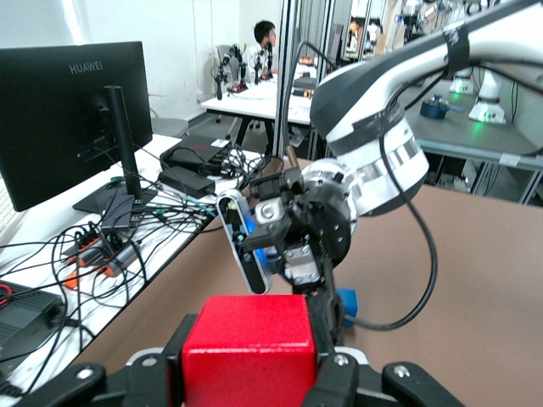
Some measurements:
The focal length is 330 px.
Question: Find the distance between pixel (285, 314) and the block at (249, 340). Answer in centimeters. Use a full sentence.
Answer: The Euclidean distance from pixel (285, 314) to the block at (249, 340) measures 2.4 cm.

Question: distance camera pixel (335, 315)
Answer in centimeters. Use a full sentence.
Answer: Along the camera's viewing axis, pixel (335, 315) is 37.4 cm out.

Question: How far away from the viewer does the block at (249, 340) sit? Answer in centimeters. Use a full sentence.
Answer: The distance between the lens and the block at (249, 340) is 11.4 cm.

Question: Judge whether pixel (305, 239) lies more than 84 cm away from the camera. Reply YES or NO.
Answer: NO

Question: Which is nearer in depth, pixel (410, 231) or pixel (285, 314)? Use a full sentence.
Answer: Comparing pixel (410, 231) with pixel (285, 314), the nearer to the camera is pixel (285, 314).

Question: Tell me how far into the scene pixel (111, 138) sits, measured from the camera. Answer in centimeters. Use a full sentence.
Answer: The distance between the lens and pixel (111, 138) is 96.2 cm.

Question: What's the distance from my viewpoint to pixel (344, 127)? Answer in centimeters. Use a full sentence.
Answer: The picture puts pixel (344, 127) at a depth of 48.1 cm.

